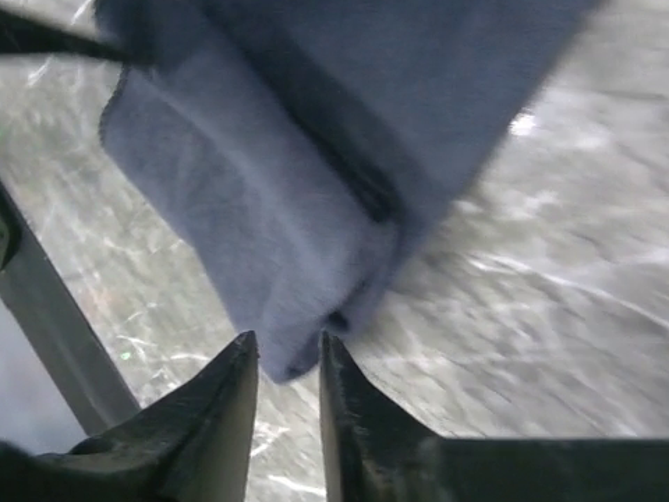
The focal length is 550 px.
Question: From this vantage point, how far off is the rounded towel at (268, 211)? Reply in plain English.
Answer: The rounded towel at (268, 211) appears at a camera distance of 7.9 in.

Question: Work out how far the spot at (547, 410) is from the camera's viewpoint. Reply in plain English.
Answer: In this image, the depth of the spot at (547, 410) is roughly 7.6 in.

Question: How much more remote from the camera is the spot at (14, 243) than the spot at (602, 59)? Reply in plain English.
Answer: Compared with the spot at (602, 59), the spot at (14, 243) is farther from the lens by 11.3 in.

